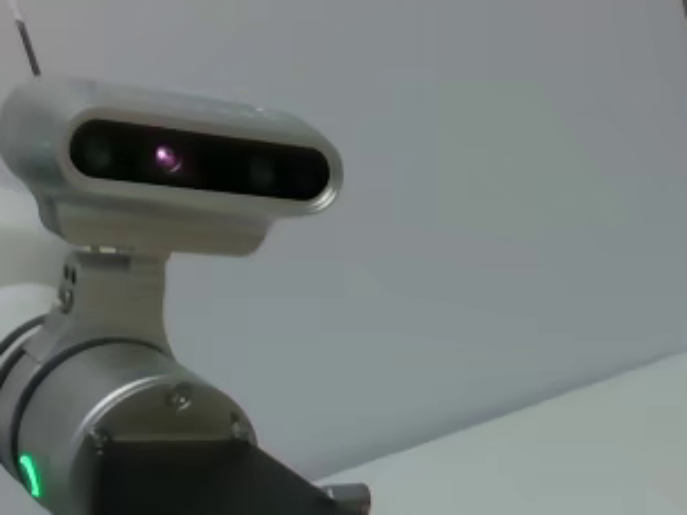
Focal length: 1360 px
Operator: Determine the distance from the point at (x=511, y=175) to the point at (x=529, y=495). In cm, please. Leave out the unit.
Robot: 22.5
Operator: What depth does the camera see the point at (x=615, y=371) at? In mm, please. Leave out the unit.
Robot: 894
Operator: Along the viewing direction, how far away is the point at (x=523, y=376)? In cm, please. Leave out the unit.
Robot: 88.0
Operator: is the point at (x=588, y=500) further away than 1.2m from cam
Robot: no
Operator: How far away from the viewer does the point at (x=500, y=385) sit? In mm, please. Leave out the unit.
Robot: 878
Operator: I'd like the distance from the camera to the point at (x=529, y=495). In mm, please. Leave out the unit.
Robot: 725
